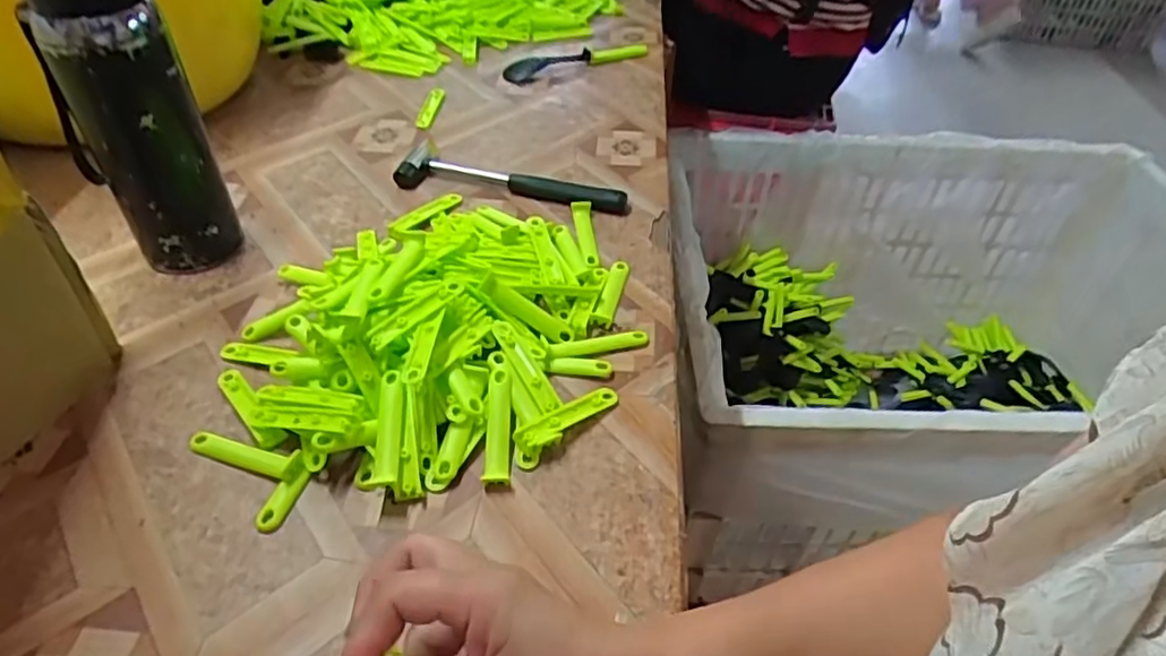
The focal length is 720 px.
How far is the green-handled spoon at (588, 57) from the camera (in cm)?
79.7
